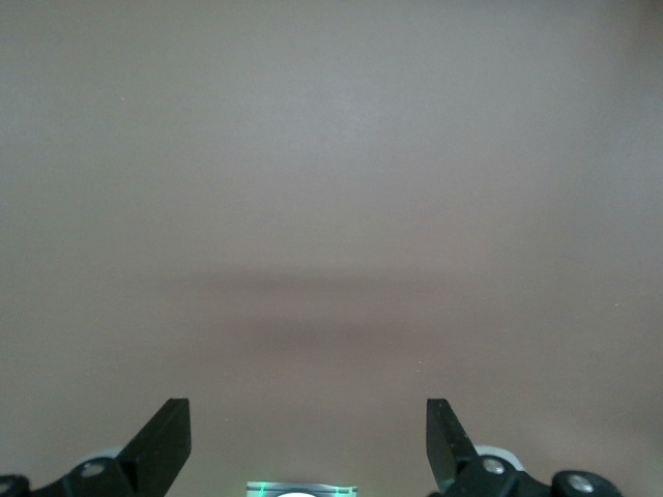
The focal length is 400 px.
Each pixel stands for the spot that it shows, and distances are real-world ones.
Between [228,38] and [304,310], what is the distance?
42.0 centimetres

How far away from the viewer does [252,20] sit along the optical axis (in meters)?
0.57

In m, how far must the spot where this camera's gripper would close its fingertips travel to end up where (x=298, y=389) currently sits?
0.54

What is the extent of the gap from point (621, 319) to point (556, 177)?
266 mm

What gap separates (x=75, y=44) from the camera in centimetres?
57.1

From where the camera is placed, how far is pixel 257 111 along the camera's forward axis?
59.1 cm

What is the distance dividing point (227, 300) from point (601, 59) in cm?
67.3

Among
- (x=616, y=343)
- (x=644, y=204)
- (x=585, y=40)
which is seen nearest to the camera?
(x=585, y=40)

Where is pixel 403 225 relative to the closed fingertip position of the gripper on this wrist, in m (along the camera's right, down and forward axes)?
(0.117, -0.106, 0.461)

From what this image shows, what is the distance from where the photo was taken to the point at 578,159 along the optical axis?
612mm

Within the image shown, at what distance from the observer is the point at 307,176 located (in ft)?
2.00

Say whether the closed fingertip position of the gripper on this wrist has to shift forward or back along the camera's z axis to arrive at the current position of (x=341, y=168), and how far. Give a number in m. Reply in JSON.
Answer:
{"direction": "forward", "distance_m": 0.444}

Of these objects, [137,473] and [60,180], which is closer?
[137,473]

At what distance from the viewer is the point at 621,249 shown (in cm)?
63.8

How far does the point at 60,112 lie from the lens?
0.59 meters

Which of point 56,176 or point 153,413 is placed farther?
point 153,413

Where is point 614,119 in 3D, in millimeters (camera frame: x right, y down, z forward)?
(424, -202, 601)

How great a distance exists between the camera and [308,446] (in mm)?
692

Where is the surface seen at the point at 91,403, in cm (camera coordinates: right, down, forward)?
(-41.0, 25.4, 67.2)

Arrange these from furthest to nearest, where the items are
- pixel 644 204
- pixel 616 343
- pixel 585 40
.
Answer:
pixel 616 343 > pixel 644 204 > pixel 585 40

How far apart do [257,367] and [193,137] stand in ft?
1.24

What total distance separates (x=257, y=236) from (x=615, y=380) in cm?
65.0

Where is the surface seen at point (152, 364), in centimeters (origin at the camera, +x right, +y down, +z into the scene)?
(-30.1, 18.6, 66.1)

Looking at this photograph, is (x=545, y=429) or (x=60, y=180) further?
(x=545, y=429)

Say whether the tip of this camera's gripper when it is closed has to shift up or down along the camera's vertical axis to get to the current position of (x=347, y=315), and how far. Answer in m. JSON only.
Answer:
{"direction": "down", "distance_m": 0.039}

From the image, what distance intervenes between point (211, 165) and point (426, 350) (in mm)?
451

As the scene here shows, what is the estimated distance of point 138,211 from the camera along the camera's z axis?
0.62 m
